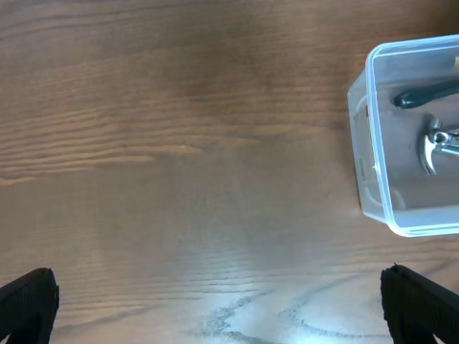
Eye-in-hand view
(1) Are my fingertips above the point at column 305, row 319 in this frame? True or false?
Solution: True.
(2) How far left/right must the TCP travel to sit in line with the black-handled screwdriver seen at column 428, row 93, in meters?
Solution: For the fingers to line up with the black-handled screwdriver seen at column 428, row 93, the hand should shift 0.236 m to the right.
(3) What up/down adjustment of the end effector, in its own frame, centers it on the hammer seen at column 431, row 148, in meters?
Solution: The up/down offset of the hammer seen at column 431, row 148 from the tool axis, in the gripper's own frame, is 0.067 m down.
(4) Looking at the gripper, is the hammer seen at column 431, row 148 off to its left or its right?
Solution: In the photo, the hammer seen at column 431, row 148 is found to the right of the gripper.
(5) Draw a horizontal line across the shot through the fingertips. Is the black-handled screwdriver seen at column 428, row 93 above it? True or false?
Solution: True.
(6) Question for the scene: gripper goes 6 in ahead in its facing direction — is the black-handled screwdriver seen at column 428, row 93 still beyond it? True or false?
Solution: true
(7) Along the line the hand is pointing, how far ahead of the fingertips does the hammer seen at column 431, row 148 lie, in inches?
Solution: Measured along the approach axis, the fingertips are short of the hammer seen at column 431, row 148 by 11.1 in.
